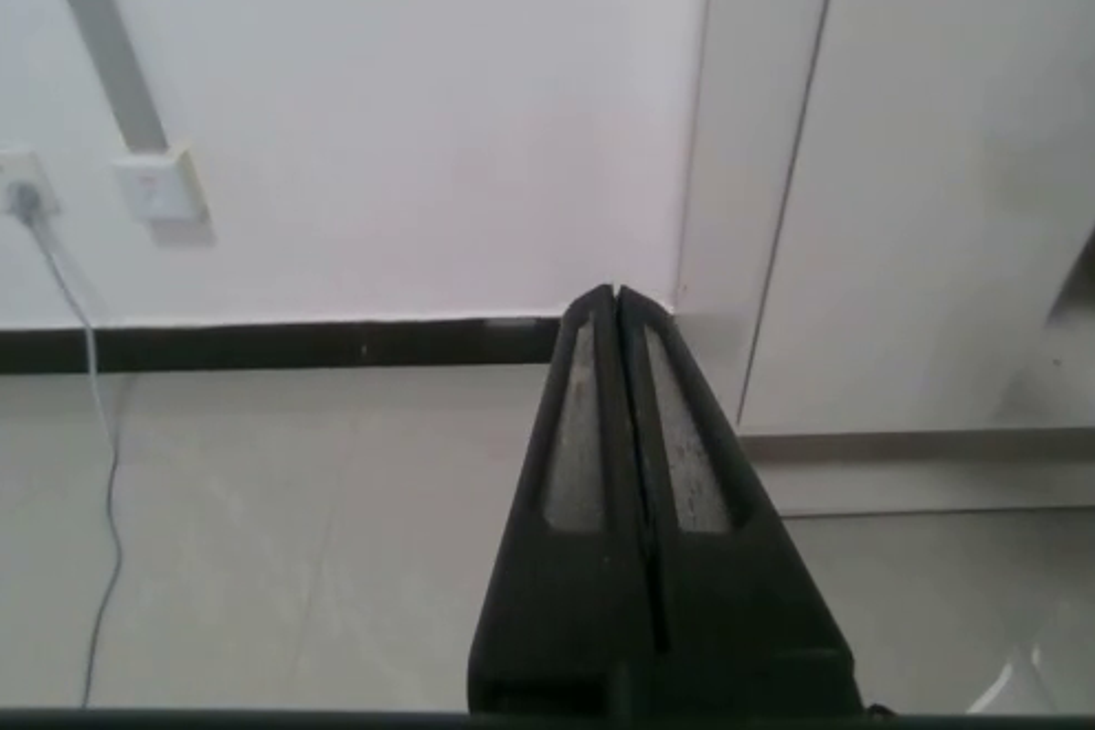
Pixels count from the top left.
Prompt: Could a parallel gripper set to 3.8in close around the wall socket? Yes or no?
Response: Yes

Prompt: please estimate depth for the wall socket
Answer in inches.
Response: 25.6in

